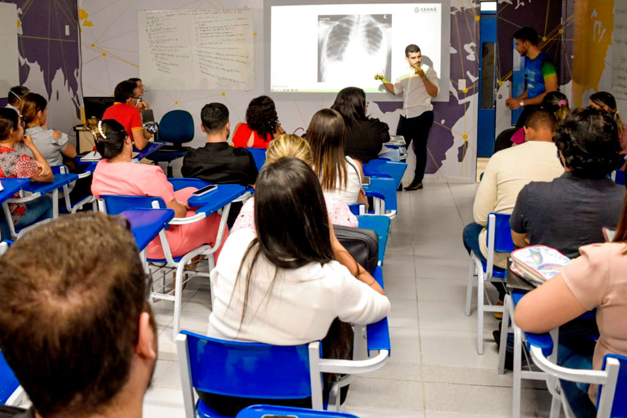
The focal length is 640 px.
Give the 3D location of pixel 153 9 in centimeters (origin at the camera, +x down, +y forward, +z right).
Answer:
(-250, 806, -200)

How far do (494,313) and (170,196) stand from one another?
77.7 inches

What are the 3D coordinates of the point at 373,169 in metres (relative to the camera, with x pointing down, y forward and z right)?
(-0.27, 4.35, 0.41)

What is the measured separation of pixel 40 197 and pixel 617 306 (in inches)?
137

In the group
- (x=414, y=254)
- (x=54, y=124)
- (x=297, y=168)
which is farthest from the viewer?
(x=54, y=124)

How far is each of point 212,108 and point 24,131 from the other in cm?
141

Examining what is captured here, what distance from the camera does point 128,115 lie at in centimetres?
620

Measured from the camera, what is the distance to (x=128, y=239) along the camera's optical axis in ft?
2.45

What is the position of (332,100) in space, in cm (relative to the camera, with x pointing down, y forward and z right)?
(-134, 793, 24)

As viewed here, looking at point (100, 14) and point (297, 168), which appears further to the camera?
point (100, 14)

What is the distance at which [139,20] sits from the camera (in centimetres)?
812

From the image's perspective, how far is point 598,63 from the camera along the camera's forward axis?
6.22 m

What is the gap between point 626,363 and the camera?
157 cm

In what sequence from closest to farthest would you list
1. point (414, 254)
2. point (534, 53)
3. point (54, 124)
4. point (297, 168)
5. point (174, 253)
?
point (297, 168) → point (174, 253) → point (414, 254) → point (534, 53) → point (54, 124)

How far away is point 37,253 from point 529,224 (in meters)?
2.21

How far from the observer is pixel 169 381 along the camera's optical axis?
2949 millimetres

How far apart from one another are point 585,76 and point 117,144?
5273 mm

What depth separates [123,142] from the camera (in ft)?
11.4

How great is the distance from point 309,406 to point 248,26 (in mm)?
6734

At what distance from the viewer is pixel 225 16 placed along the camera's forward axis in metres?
7.89

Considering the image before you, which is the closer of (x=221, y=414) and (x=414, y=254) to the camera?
(x=221, y=414)

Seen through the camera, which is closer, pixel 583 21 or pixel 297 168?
pixel 297 168

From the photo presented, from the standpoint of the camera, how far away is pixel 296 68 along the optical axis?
793 centimetres
